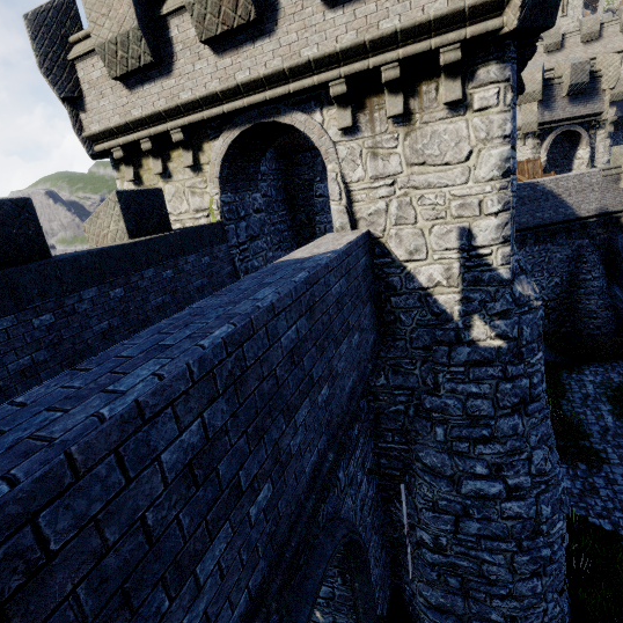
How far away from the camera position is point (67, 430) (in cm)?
186

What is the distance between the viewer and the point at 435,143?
7273 mm

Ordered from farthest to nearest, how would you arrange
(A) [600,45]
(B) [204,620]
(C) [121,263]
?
(A) [600,45] → (C) [121,263] → (B) [204,620]

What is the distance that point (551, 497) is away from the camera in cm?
876

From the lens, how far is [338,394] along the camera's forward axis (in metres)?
5.77

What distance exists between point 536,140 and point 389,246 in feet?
80.1

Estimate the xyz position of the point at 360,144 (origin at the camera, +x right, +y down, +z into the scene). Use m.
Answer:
(0.99, -3.46, 7.71)

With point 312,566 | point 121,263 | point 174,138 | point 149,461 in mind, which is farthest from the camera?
point 174,138

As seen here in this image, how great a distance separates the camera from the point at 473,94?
22.4ft

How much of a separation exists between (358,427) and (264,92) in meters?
7.62

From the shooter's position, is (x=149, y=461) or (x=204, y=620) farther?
(x=204, y=620)

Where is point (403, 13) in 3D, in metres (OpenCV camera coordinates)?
(1.54, -5.06, 6.36)

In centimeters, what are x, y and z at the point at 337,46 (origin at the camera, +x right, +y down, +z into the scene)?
(45, -484, 678)

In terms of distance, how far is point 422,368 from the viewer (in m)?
8.95

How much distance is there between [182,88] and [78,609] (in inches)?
361

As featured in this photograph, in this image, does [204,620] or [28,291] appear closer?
[204,620]

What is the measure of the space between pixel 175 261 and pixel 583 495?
16.2 meters

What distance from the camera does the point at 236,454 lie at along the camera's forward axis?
123 inches

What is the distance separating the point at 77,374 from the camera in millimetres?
2578

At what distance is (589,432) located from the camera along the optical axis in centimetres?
1712

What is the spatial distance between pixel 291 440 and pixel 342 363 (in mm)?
2087

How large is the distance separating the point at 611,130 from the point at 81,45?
4488 centimetres
